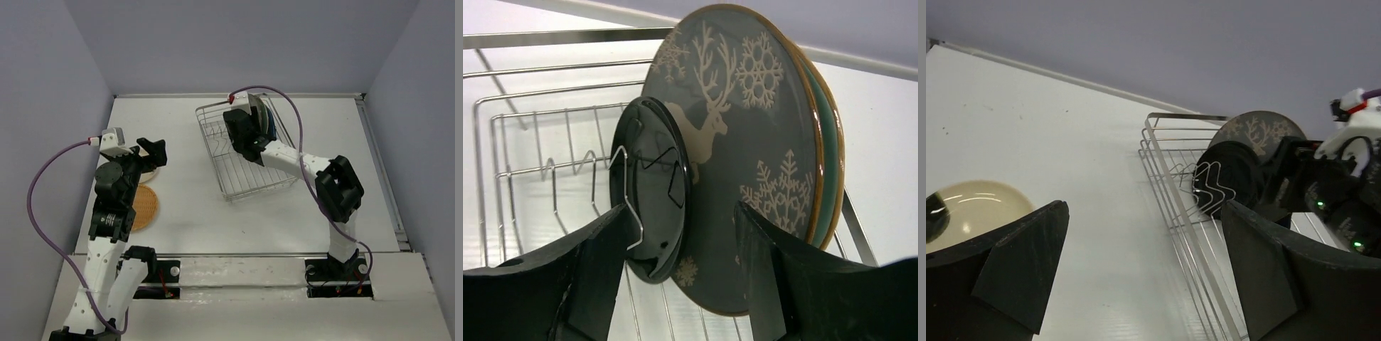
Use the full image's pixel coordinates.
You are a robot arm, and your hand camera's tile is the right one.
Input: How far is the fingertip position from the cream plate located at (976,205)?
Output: 34.8 cm
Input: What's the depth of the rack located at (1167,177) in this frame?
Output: 44.9 cm
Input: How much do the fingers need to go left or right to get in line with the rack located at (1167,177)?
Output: 2.6 cm right
